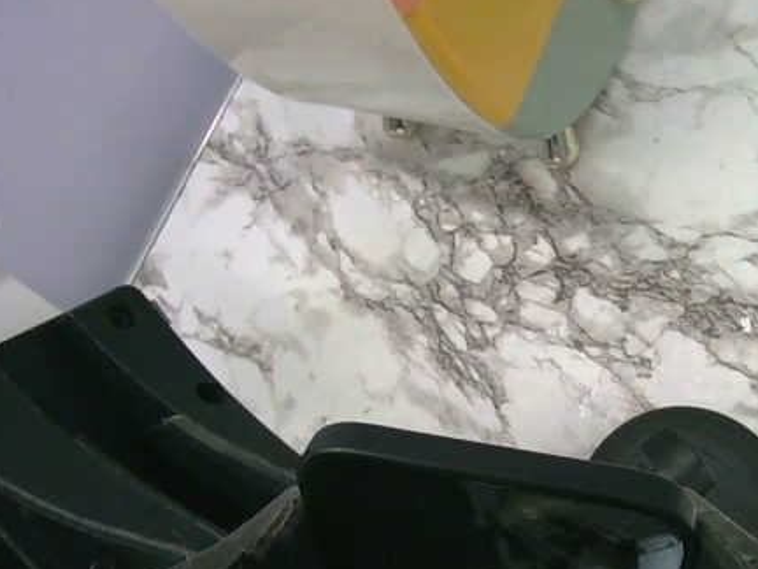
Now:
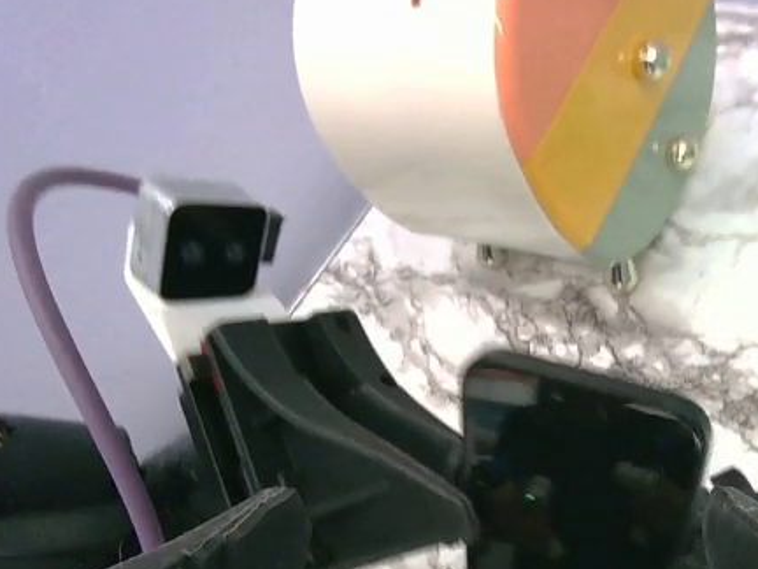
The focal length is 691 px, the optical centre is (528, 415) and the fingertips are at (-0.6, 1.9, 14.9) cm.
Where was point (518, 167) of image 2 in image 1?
[404, 26]
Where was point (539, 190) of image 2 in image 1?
[437, 55]
